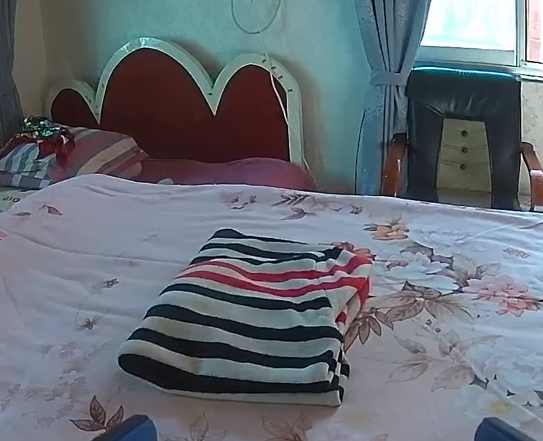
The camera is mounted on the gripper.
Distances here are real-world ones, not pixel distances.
| distance the spot at x=25, y=84 to the spot at x=306, y=104 | 61 inches. |
| distance the spot at x=380, y=200 to the spot at x=90, y=269 | 19 inches. |
| distance the spot at x=374, y=65 to the spot at x=29, y=344 | 63 inches. |
| viewer distance to the spot at x=75, y=260 | 29 inches. |
